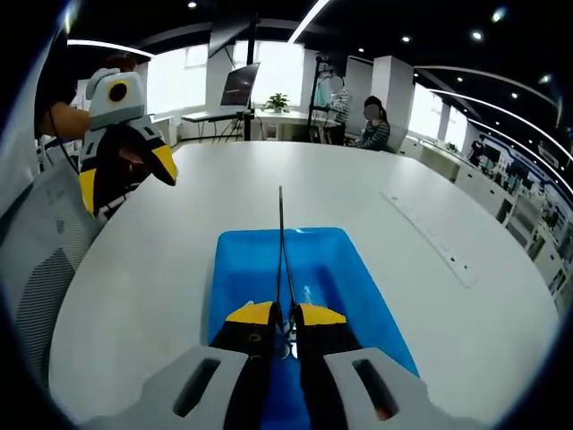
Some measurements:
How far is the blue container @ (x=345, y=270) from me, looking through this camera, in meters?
0.170 meters.

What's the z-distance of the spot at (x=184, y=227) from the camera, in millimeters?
246 millimeters.

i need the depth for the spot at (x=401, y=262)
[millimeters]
222 millimeters.

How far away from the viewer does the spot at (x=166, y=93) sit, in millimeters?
3016 millimeters.

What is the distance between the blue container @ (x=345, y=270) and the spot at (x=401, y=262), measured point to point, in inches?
4.5 inches.

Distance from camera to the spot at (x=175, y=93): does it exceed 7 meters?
No.

